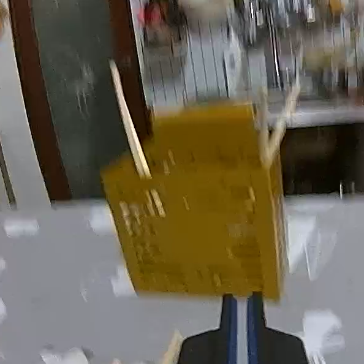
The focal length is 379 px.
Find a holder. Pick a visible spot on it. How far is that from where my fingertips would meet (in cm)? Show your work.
Where the fingertips would meet: pixel (242, 308), depth ≈ 12.9 cm
Holder: pixel (201, 225), depth ≈ 32.1 cm
Forward = object depth - fingertip depth = 32.1 - 12.9 = 19.2 cm
Right of the fingertips ≈ -3.3 cm
Down from the fingertips ≈ -1.8 cm
Distance = √(forward² + right² + down²) = √(19.2² + (-3.3)² + (-1.8)²) = 19.6 cm
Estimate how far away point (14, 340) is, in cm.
30.9
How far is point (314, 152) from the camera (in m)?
1.18
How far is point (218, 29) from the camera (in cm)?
145.7
